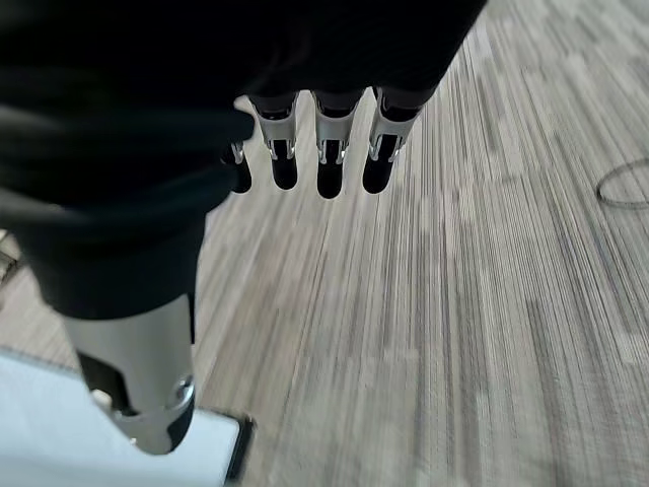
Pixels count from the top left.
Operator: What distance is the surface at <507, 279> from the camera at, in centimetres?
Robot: 62.7 cm.
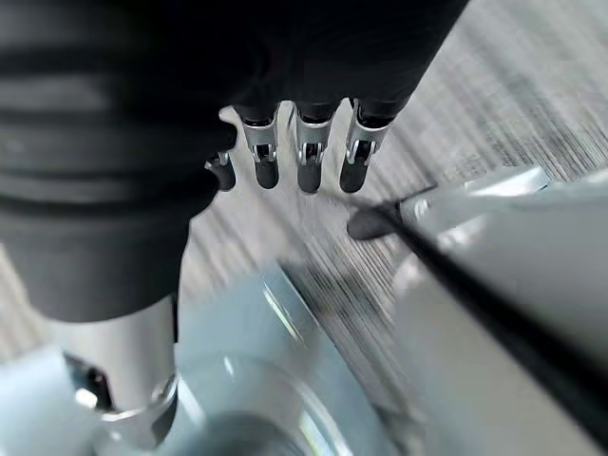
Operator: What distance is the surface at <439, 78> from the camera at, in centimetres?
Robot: 52.0 cm.
